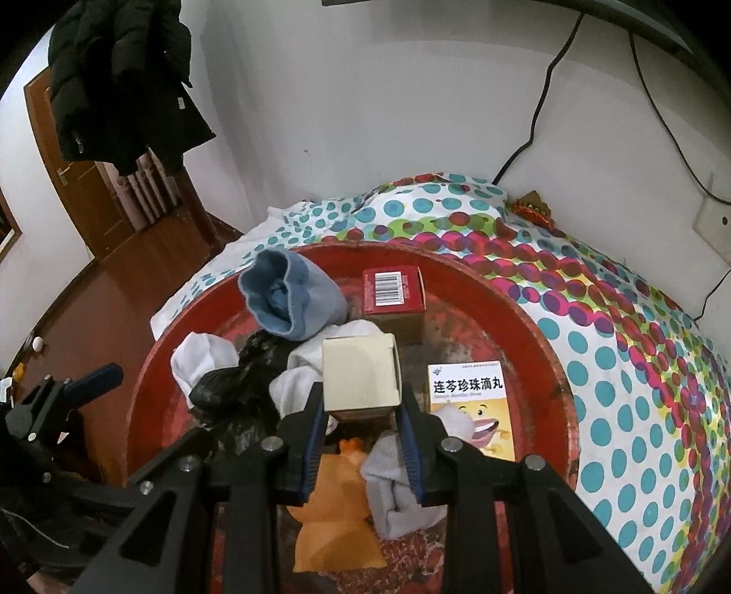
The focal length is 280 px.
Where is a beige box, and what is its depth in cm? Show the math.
Pixel: (361, 370)
Edges: (323, 380), (400, 374)
Size in pixels = √((400 − 323)² + (380 − 374)²) = 77 px
Physical size ≈ 2.9 cm
Depth = focal length × physical size ÷ size in pixels = 280 × 2.9 ÷ 77 = 10.5 cm
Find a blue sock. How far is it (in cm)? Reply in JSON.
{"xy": [293, 299], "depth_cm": 16.0}
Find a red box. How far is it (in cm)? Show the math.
Pixel: (394, 298)
Edges: (362, 305), (425, 305)
Size in pixels = 425 − 362 = 63 px
Physical size ≈ 4.4 cm
Depth = focal length × physical size ÷ size in pixels = 280 × 4.4 ÷ 63 = 19.6 cm
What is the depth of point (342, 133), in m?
0.476
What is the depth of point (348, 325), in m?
0.183
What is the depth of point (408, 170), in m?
0.442
